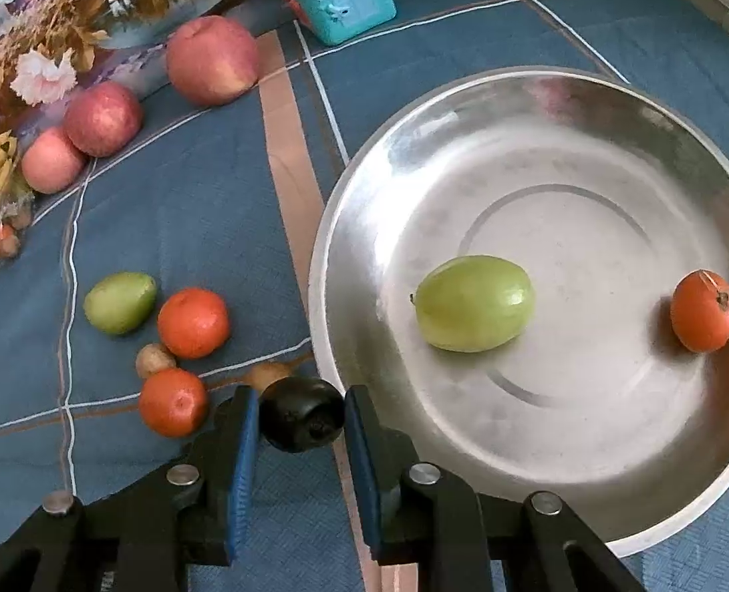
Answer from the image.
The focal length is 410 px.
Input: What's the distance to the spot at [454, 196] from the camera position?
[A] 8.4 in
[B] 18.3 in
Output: A
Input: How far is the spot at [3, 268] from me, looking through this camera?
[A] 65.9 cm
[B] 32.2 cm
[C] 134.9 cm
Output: B
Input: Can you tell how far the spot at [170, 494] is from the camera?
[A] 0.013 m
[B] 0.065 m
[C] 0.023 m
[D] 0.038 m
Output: B
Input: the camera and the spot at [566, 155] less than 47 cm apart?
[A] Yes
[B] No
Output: A
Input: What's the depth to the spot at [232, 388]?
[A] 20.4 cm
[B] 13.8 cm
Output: A
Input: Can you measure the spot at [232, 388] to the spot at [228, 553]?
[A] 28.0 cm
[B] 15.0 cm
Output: B
